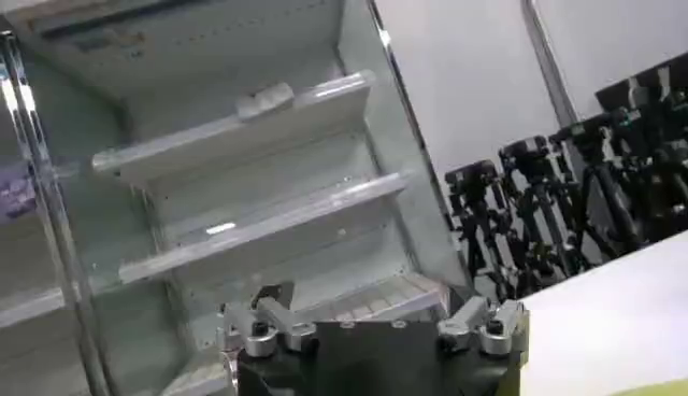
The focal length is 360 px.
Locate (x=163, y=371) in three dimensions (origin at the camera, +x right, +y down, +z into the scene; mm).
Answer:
(-565, 527, 1098)

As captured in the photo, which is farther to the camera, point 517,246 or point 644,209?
point 644,209

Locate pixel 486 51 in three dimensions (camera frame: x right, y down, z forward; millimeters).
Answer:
(712, -762, 1777)

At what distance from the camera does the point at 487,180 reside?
116.1cm

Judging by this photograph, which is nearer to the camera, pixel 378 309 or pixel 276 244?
pixel 378 309

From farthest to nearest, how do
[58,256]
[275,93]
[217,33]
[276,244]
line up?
1. [276,244]
2. [217,33]
3. [275,93]
4. [58,256]

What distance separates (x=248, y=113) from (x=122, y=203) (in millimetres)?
550

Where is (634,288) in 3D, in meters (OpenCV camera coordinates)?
(0.427, 0.127, 0.519)

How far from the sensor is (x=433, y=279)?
3.951ft

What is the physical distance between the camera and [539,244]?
1.244 metres

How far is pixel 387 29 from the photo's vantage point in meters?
1.716

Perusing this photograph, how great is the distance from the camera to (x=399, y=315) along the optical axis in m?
1.025

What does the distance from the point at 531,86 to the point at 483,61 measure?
0.285 meters

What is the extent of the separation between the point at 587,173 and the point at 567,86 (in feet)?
2.149

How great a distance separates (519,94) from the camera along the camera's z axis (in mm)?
1790

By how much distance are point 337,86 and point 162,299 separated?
0.950 m

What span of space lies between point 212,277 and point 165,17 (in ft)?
2.909

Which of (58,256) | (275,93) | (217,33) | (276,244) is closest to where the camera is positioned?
(58,256)

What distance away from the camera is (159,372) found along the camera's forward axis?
3.511ft

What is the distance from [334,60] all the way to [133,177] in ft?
2.977

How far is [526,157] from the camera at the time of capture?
131.7 cm

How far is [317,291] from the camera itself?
4.535 ft

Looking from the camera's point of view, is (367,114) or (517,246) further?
(367,114)
